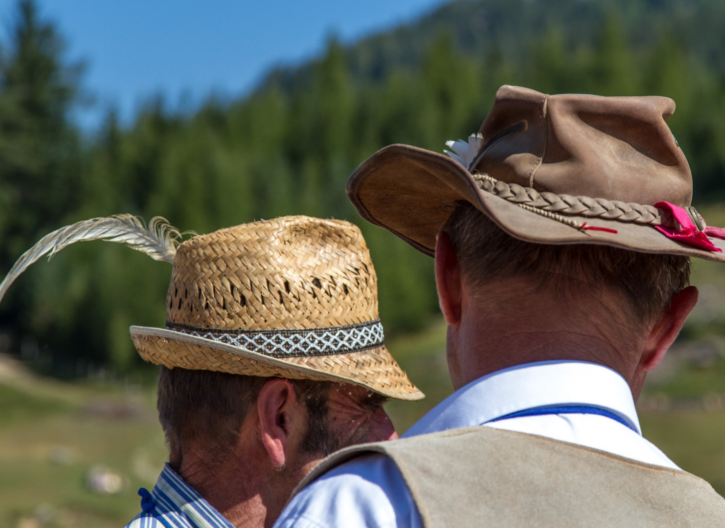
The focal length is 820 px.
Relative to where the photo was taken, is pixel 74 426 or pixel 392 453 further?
pixel 74 426

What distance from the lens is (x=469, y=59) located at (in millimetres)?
78375

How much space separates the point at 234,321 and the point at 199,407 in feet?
0.86

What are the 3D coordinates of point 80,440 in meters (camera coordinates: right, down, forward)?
(-9.09, 5.70, 26.39)

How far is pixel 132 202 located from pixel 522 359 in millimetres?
60706

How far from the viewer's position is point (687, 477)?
146 centimetres

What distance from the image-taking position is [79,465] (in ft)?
65.5

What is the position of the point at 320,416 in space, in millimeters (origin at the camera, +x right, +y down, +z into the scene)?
(-122, 439, 2354)

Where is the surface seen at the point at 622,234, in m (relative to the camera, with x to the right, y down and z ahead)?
(0.48, -0.05, 1.51)

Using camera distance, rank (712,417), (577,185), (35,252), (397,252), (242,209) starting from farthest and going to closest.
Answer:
(242,209) → (397,252) → (712,417) → (35,252) → (577,185)

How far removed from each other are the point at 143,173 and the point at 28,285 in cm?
1662

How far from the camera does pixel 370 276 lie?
2576 mm

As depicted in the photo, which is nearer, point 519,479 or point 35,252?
point 519,479

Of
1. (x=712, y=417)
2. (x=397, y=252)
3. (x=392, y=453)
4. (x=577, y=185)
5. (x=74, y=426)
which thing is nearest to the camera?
(x=392, y=453)

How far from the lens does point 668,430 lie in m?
23.6

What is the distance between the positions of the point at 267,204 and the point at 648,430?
3464cm

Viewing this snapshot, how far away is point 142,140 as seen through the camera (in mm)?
63125

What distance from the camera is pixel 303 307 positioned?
234 cm

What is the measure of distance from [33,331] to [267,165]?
20131mm

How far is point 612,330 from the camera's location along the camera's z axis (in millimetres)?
1540

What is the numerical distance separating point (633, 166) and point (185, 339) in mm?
1269

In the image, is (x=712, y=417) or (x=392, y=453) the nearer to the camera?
(x=392, y=453)

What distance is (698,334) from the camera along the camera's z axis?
104 ft
